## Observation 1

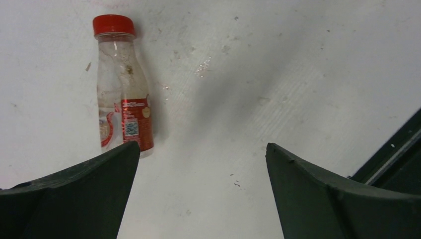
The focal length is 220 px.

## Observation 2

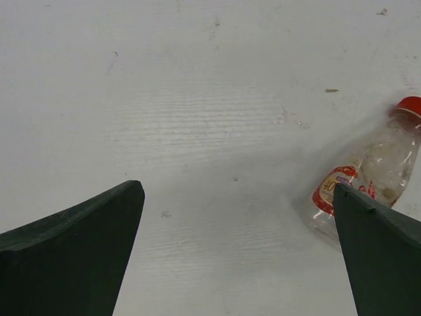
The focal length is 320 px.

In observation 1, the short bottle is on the left.
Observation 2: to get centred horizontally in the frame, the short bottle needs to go left.
